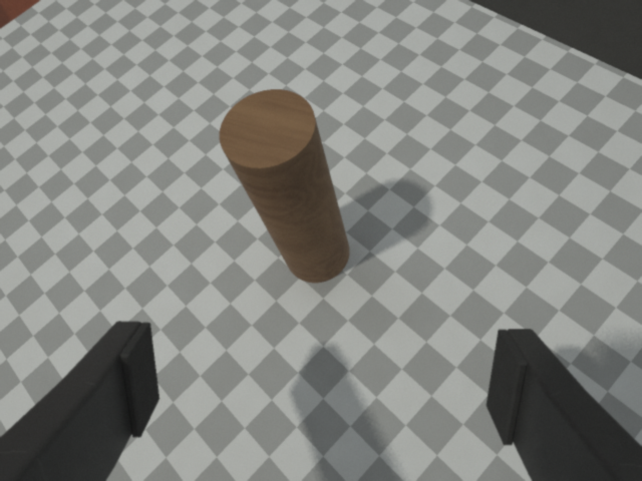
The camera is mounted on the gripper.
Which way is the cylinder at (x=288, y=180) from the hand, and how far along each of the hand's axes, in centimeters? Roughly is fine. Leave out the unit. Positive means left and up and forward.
1, 4, 3
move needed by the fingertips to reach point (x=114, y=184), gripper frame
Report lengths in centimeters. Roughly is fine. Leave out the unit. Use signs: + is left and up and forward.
11, 1, 14
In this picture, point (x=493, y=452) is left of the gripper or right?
right
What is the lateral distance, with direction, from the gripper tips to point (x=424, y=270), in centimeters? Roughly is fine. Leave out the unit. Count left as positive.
-4
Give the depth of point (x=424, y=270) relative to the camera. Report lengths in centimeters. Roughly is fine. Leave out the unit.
21
